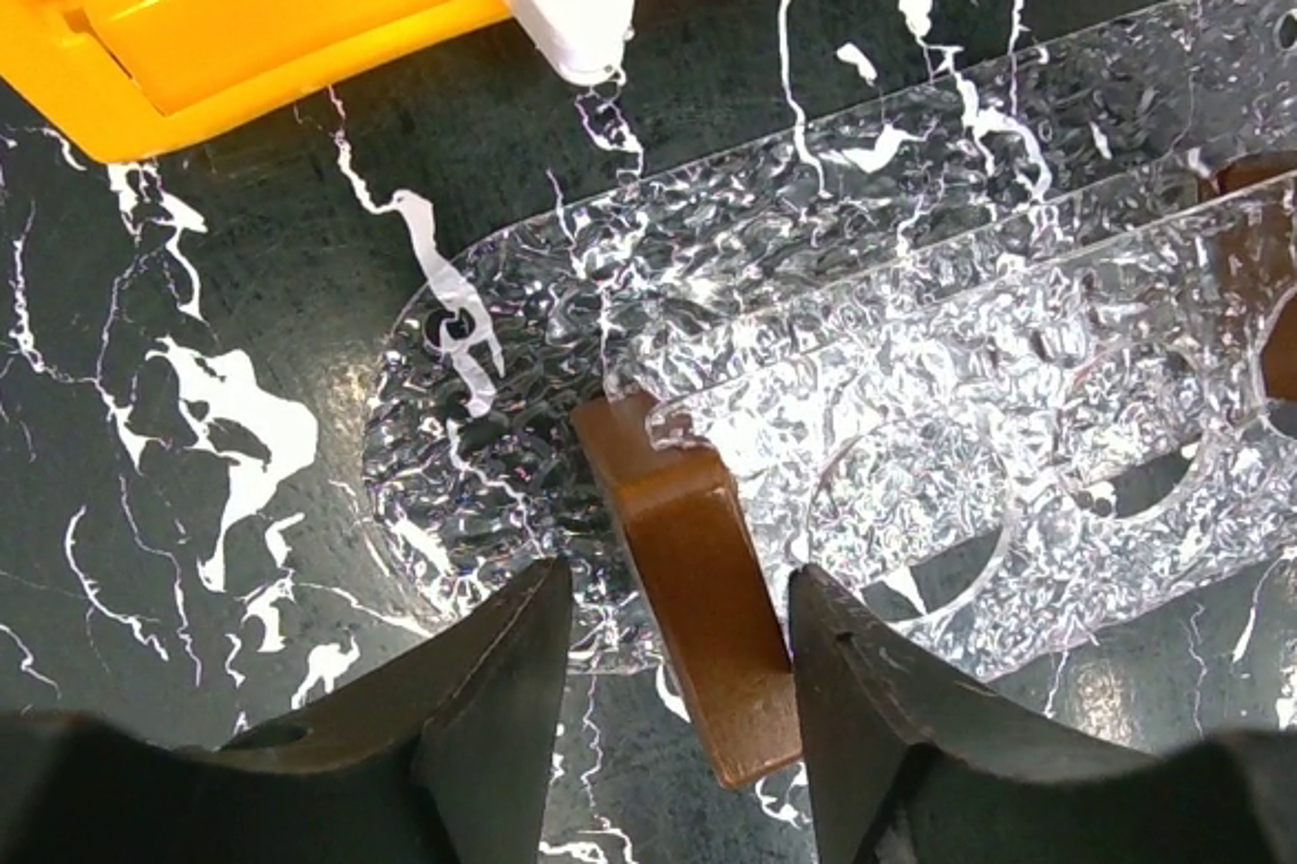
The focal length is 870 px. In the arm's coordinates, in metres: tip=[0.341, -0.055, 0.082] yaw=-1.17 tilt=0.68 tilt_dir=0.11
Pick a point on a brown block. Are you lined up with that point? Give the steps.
Brown block: pixel (672, 500)
Where the gripper would land if lowered straight down: (677, 581)
Error right in the image ≈ -0.002 m
Error up in the image ≈ 0.017 m
Image right, in the arm's axes = (cos(yaw), sin(yaw)) = (cos(-1.17), sin(-1.17)) = (0.390, -0.921)
Image up, in the arm's axes = (-sin(yaw), cos(yaw)) = (0.921, 0.390)
Move = error right × image right + error up × image up = -0.002 × (0.390, -0.921) + 0.017 × (0.921, 0.390) = (0.015, 0.008) m
New position = tip + move = (0.341, -0.055) + (0.015, 0.008) = (0.356, -0.047) m
Length of the move = √(0.015² + 0.008²) = 0.017 m
Lined up (within 0.02 m)? 0.017 < 0.02, so yes
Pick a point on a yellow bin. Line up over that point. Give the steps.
Yellow bin: pixel (151, 40)
Where the gripper would land if lowered straight down: (677, 581)
Error right in the image ≈ -0.081 m
Error up in the image ≈ 0.088 m
Image right, in the arm's axes = (cos(yaw), sin(yaw)) = (cos(-1.17), sin(-1.17)) = (0.390, -0.921)
Image up, in the arm's axes = (-sin(yaw), cos(yaw)) = (0.921, 0.390)
Move = error right × image right + error up × image up = -0.081 × (0.390, -0.921) + 0.088 × (0.921, 0.390) = (0.049, 0.109) m
New position = tip + move = (0.341, -0.055) + (0.049, 0.109) = (0.390, 0.054) m
Length of the move = √(0.049² + 0.109²) = 0.120 m
Lined up to begin with (within 0.02 m)? 0.120 ≥ 0.02, so no
